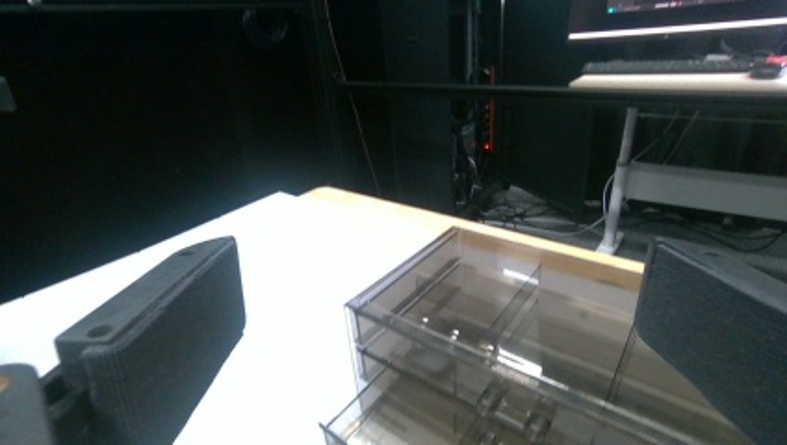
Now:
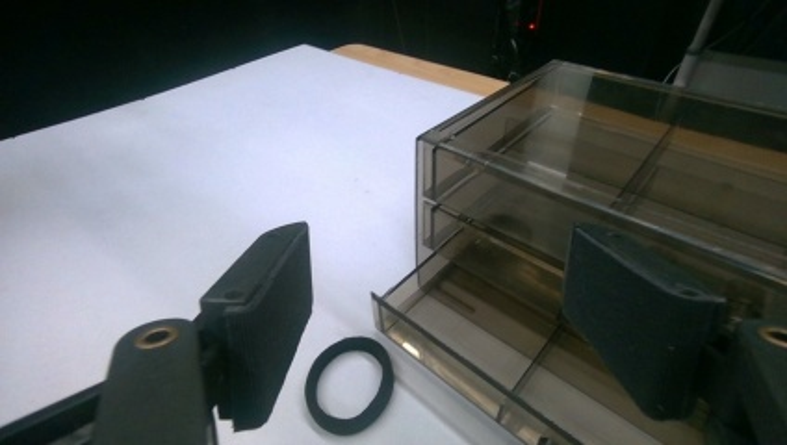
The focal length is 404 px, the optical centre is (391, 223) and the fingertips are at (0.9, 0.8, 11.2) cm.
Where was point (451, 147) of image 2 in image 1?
[367, 311]
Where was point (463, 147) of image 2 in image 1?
[375, 310]
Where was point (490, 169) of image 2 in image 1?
[393, 327]
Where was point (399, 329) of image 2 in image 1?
out of view
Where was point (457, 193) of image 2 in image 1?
[376, 342]
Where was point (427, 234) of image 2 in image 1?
[362, 370]
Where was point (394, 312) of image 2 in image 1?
[337, 439]
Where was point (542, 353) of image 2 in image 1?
out of view
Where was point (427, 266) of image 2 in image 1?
[366, 394]
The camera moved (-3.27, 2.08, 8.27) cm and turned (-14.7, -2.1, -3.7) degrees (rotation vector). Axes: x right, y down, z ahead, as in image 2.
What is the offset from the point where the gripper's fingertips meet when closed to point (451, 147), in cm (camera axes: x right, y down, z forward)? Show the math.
In image 1: (367, 311)
Lens distortion: small
With the camera's turn undone = (367, 311) rotated by (14.7, 2.1, 3.7) degrees = (380, 205)
Disparity in x = 380 − 451 = -71 px
Pixels from centre = 380 − 391 = -11 px
Depth = (focal length × move right − pixels from centre × move ahead) / disparity = (404 × (-3.27) − (-11) × 8.27) / (-71) = (-1321.08 − (-90.97)) / (-71) = -1230.11 / (-71) = 17.3 cm
Right of the camera = (x − centre x) × depth / focal length = (451 − 391) × 17.3 / 404 = 2.6 cm
Down from the camera = (y − centre y) × depth / focal length = (147 − 223) × 17.3 / 404 = -3.3 cm
Offset = (right, down, depth) − fingertips = (2.6, -3.3, 17.3) − (0.9, 0.8, 11.2) = (1.7, -4.1, 6.1) cm
Would the fingertips close on that exact spot? no
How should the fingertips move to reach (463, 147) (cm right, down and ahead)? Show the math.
In image 1: (375, 310)
Lens distortion: small
With the camera's turn undone = (375, 310) rotated by (14.7, 2.1, 3.7) degrees = (388, 204)
Disparity in x = 388 − 463 = -75 px
Pixels from centre = 388 − 391 = -3 px
Depth = (focal length × move right − pixels from centre × move ahead) / disparity = (404 × (-3.27) − (-3) × 8.27) / (-75) = (-1321.08 − (-24.81)) / (-75) = -1296.27 / (-75) = 17.3 cm
Right of the camera = (x − centre x) × depth / focal length = (463 − 391) × 17.3 / 404 = 3.1 cm
Down from the camera = (y − centre y) × depth / focal length = (147 − 223) × 17.3 / 404 = -3.3 cm
Offset = (right, down, depth) − fingertips = (3.1, -3.3, 17.3) − (0.9, 0.8, 11.2) = (2.2, -4.1, 6.1) cm
Would the fingertips close on that exact spot? no
